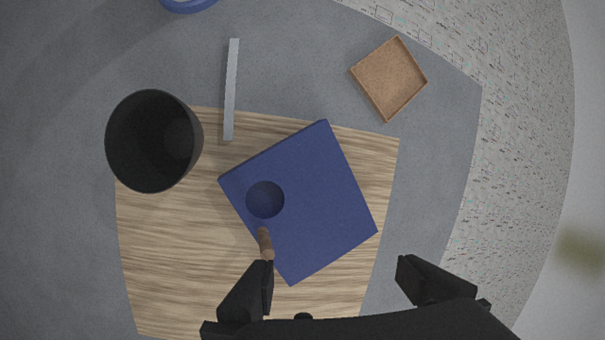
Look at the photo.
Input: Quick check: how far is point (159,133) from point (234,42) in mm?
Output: 123
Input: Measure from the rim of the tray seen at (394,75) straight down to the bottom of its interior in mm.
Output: 8
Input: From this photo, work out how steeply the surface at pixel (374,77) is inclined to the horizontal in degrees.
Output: 0
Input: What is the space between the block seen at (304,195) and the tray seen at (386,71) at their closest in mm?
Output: 66
